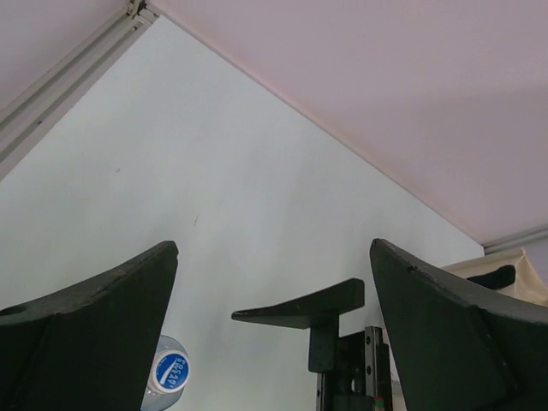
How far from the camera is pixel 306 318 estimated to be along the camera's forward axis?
11.22 inches

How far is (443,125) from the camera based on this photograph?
77.5 cm

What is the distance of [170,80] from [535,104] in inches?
28.93

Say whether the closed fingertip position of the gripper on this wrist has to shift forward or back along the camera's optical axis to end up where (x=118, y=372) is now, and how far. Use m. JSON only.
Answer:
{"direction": "back", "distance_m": 0.054}

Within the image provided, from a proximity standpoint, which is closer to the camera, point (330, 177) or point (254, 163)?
point (254, 163)

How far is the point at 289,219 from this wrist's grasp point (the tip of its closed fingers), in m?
0.495

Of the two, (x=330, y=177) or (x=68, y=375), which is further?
(x=330, y=177)

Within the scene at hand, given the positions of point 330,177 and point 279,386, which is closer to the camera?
point 279,386

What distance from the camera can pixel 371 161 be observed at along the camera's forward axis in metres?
0.901

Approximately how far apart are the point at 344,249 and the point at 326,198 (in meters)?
0.117

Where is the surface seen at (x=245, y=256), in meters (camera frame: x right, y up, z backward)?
(-0.053, -0.081, -0.559)

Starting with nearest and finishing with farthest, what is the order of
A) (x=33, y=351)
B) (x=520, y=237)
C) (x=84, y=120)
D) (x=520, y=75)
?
(x=33, y=351) < (x=84, y=120) < (x=520, y=75) < (x=520, y=237)

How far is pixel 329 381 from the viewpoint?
0.285 meters

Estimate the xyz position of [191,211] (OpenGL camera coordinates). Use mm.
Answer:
(-137, -6, -537)

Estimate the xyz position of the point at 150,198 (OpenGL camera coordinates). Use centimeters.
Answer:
(-19.2, 1.5, -50.6)

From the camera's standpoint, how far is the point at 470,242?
3.305 ft

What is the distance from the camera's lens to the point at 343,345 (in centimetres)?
28.2

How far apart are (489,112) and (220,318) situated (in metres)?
0.700

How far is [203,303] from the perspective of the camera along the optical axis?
49.0 centimetres

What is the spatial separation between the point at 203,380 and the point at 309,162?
0.476 metres

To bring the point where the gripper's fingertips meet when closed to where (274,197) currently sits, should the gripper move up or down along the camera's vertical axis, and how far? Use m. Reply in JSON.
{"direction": "up", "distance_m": 0.038}

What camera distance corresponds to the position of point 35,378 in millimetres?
64

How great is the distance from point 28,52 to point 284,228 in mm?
476

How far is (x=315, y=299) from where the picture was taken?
0.907 feet

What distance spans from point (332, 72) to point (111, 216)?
1.777 ft

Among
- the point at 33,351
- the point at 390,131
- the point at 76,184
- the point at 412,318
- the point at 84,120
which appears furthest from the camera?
the point at 390,131

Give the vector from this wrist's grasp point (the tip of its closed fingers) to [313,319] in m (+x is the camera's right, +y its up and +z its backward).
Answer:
(0.034, -0.080, -0.141)
